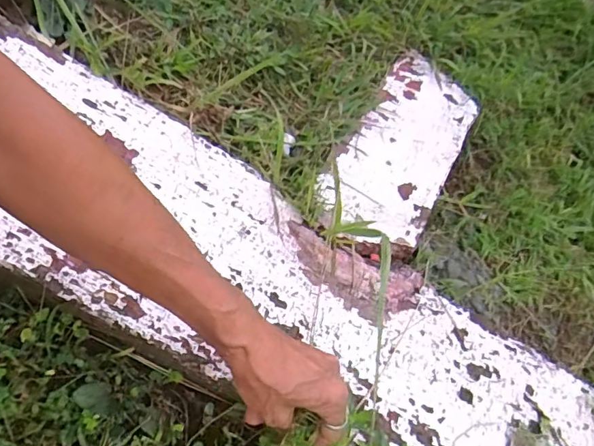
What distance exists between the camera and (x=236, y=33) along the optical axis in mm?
651

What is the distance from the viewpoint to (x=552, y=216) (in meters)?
0.778

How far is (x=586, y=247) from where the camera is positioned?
0.795 metres

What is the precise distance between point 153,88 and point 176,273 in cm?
36.3

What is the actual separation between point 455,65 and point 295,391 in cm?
60.5

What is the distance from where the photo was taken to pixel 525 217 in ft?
2.457

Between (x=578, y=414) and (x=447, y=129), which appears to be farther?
(x=447, y=129)

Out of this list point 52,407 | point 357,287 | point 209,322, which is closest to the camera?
point 209,322

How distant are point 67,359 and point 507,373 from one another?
0.439m

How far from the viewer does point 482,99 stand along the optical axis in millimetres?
741

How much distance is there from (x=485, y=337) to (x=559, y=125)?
0.523m

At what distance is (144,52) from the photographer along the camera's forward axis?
0.577 meters

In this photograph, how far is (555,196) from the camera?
802mm

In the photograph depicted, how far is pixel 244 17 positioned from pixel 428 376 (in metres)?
0.536

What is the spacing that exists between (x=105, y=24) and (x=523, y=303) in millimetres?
652

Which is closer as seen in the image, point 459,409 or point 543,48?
point 459,409

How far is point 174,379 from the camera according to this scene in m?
0.403

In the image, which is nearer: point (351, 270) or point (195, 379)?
point (195, 379)

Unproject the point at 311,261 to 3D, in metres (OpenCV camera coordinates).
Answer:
(0.013, 0.037, 0.466)

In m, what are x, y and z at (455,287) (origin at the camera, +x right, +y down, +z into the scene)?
(0.187, 0.077, 0.589)

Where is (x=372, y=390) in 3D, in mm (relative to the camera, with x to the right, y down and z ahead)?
(68, 151, 440)

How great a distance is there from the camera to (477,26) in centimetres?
84.9

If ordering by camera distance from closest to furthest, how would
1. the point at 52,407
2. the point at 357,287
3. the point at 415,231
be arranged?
the point at 52,407 < the point at 357,287 < the point at 415,231
